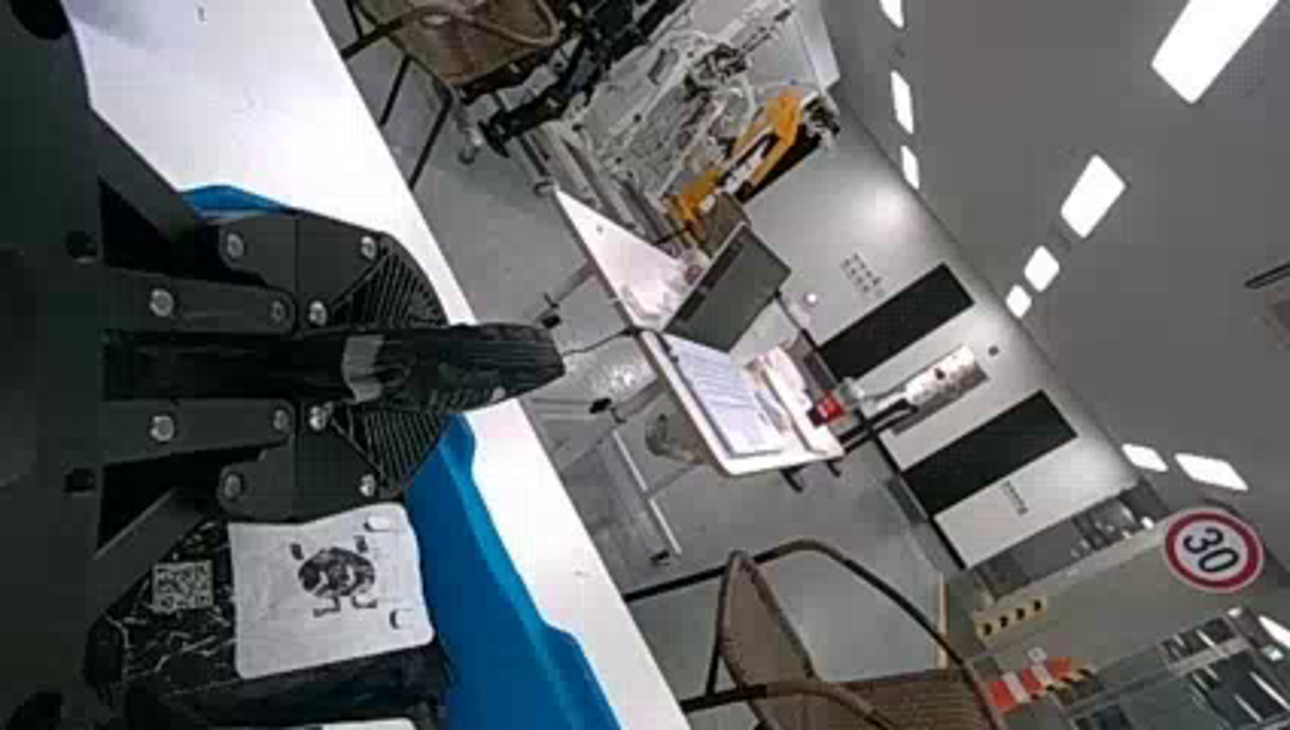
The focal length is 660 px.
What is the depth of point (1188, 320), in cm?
438.2
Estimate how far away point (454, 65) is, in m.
2.06
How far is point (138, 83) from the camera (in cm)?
36.0
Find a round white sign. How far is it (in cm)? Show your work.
Pixel: (1212, 539)
Edge pixels: (1196, 586), (1231, 516)
Size in pixels = sqrt((1231 - 1196)^2 + (586 - 516)^2) = 78 px
True size ≈ 44.5 cm
Distance from the camera = focal length * true size / size in pixels = 660 * 44.5 / 78 = 376.5 cm
